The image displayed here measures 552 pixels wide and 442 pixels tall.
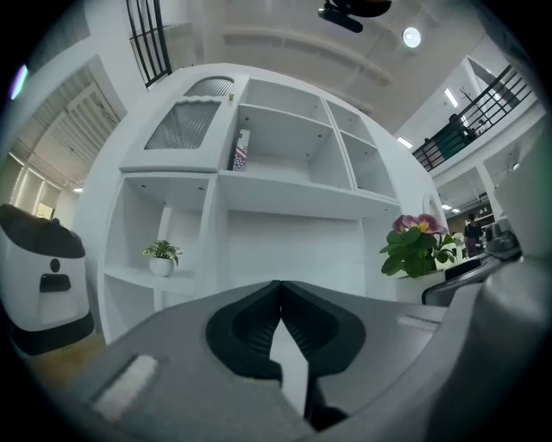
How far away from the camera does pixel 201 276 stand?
210mm

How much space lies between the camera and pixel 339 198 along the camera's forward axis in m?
0.400

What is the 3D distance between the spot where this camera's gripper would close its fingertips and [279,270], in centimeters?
45.5

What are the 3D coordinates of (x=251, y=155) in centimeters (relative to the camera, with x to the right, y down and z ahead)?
(-12.9, -31.5, 60.6)

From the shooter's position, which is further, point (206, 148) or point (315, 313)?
point (206, 148)

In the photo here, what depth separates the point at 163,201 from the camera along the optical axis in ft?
1.206

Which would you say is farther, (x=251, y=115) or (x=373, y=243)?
(x=373, y=243)

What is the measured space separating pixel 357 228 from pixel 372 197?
32.1 centimetres

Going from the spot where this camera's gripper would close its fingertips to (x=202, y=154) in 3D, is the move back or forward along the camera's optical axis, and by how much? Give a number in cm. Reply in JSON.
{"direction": "forward", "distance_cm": 15.8}

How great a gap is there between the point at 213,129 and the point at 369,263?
2.812 ft

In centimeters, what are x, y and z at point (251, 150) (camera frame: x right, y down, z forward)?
(-12.8, -33.7, 59.4)

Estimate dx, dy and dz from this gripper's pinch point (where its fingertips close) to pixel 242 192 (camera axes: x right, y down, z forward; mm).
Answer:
(-108, -131, 257)

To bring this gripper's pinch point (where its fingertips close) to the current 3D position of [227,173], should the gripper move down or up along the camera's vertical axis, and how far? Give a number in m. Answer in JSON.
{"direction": "up", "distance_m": 0.159}

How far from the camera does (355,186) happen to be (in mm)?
386

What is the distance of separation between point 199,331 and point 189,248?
0.547 metres

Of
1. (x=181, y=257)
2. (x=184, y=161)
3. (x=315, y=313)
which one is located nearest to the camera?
(x=315, y=313)

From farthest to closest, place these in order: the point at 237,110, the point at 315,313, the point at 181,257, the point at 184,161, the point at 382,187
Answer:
the point at 382,187 → the point at 181,257 → the point at 237,110 → the point at 184,161 → the point at 315,313

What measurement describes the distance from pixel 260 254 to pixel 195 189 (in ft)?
1.161

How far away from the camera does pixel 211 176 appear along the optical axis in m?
0.271

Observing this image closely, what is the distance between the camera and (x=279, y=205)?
0.458 metres

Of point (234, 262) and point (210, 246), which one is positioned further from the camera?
point (234, 262)

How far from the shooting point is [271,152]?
61.0 centimetres

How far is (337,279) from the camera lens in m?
0.564

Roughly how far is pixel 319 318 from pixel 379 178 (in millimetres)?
710

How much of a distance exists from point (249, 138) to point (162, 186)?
1.347 feet

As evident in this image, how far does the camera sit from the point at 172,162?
244 mm

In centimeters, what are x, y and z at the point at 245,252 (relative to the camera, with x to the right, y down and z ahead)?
(-13.4, 14.1, 52.9)
